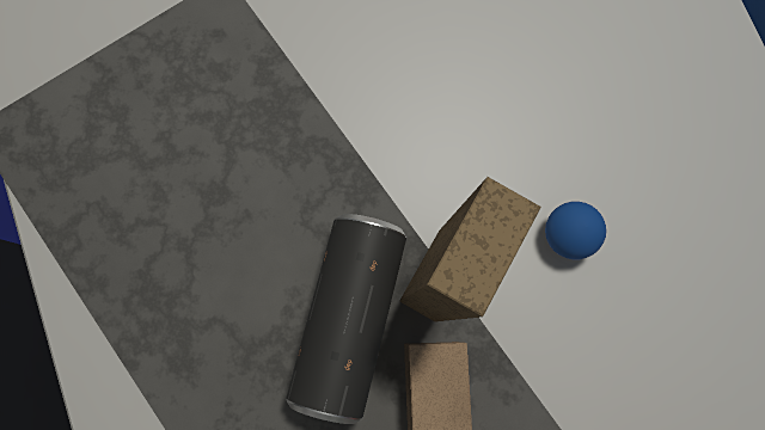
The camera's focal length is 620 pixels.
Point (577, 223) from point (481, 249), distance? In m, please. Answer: 0.164 m
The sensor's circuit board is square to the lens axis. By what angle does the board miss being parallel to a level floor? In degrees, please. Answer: 11 deg
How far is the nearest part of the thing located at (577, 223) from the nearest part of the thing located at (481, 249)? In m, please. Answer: 0.051 m
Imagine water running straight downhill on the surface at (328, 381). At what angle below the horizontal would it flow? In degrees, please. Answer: 4 deg
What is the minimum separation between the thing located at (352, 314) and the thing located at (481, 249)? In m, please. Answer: 0.007 m
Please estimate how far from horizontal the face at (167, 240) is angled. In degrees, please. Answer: 0 deg
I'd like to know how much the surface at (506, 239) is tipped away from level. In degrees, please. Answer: 0 deg
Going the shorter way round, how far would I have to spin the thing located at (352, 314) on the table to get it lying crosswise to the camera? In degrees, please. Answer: 76 deg
